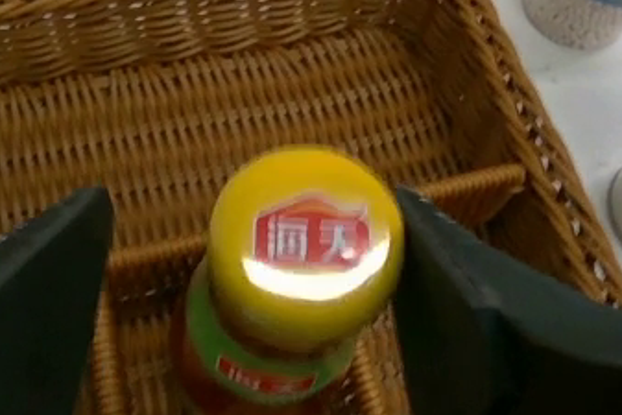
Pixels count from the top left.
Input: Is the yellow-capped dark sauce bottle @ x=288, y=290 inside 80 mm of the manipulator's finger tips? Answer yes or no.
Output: yes
